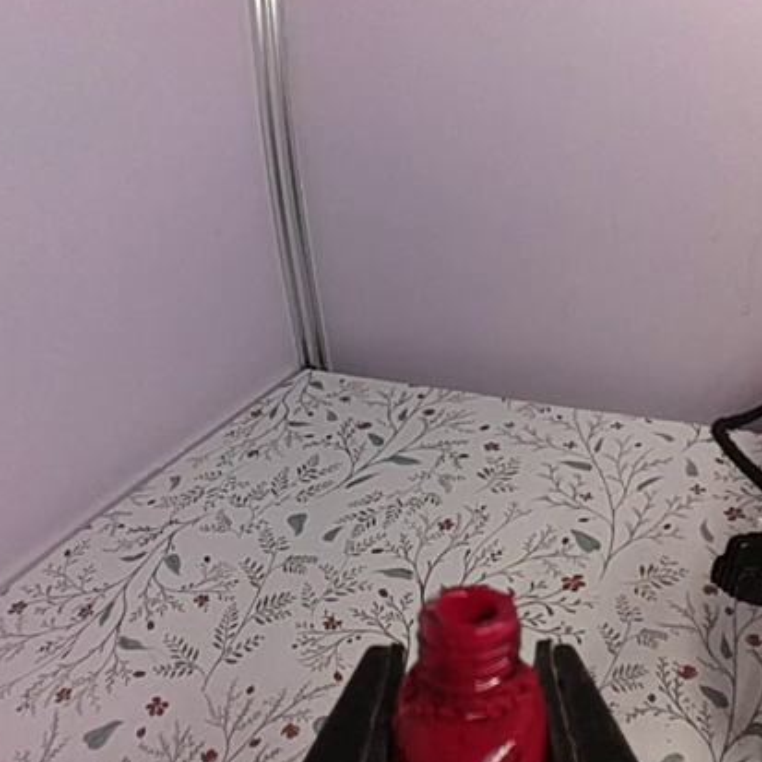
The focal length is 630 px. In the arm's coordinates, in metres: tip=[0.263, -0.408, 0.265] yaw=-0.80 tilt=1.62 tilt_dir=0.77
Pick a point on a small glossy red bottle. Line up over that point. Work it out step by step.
Small glossy red bottle: at (473, 740)
Going straight down, the gripper lands: below the image
Error right in the image ≈ 0.002 m
Error up in the image ≈ -0.025 m, after correcting for the viewing angle (in raw pixels, the point is above the landing spot)
Image right, in the arm's axes = (cos(yaw), sin(yaw)) = (cos(-0.80), sin(-0.80)) = (0.697, -0.717)
Image up, in the arm's axes = (-sin(yaw), cos(yaw)) = (0.717, 0.697)
Move = error right · image right + error up · image up = 0.002 · (0.697, -0.717) + (-0.025) · (0.717, 0.697) = (-0.017, -0.019) m
New position = tip + move = (0.263, -0.408) + (-0.017, -0.019) = (0.246, -0.427) m
Distance to move = √((-0.017)² + (-0.019)²) = 0.025 m
Lined up before moving (within 0.02 m)? 0.025 ≥ 0.02, so no
